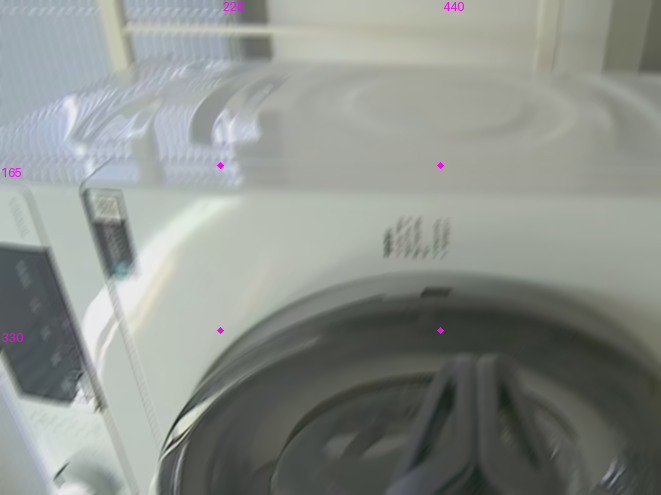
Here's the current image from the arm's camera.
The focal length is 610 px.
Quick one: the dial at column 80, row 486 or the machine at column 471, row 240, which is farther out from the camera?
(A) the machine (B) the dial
B
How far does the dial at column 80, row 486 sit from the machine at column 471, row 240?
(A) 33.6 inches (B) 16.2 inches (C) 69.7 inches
B
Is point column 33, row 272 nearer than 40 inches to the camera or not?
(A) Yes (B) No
A
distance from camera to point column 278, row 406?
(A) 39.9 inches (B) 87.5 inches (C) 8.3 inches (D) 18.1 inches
D
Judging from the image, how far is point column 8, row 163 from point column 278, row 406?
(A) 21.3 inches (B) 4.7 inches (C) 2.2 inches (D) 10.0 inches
D
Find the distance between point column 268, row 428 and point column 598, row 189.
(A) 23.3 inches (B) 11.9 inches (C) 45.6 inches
B
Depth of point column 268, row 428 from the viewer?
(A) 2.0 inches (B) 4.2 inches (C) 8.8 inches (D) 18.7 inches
D
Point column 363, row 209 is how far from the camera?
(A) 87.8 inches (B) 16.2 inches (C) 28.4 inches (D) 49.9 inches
B
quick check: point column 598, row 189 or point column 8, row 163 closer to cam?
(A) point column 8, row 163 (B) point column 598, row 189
B
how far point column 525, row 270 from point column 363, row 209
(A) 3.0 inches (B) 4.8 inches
B
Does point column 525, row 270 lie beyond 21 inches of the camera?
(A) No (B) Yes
A
